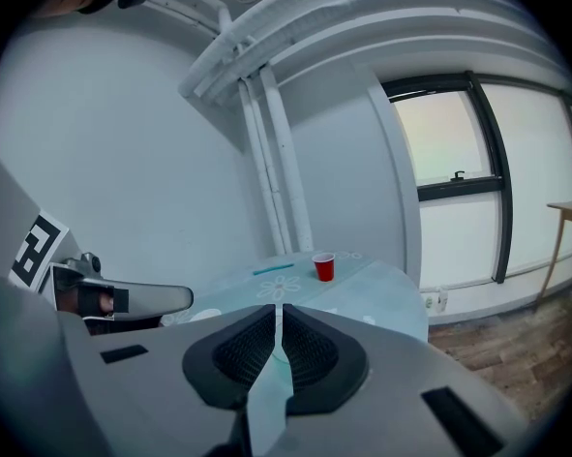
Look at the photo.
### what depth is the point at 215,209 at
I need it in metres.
0.880 m

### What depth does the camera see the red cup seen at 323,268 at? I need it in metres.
0.442 m

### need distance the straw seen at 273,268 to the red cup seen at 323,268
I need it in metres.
0.279 m

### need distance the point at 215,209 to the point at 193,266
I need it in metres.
0.381 m

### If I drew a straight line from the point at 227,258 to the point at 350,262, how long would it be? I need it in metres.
0.744 m

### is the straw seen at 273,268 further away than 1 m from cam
no

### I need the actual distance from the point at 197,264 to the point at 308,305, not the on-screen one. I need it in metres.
0.671 m

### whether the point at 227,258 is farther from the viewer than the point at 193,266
yes

